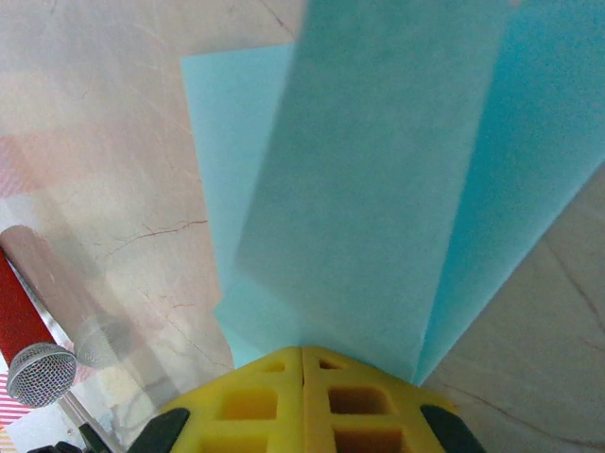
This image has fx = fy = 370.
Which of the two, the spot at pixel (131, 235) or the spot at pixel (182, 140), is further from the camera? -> The spot at pixel (131, 235)
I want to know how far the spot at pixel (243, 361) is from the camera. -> 11.7 cm
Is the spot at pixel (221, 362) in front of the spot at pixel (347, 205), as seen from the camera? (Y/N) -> N
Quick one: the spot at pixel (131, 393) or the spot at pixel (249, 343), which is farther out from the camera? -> The spot at pixel (131, 393)
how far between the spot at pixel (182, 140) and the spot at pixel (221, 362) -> 7.7 cm
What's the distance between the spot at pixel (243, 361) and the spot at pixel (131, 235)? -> 6.7 cm
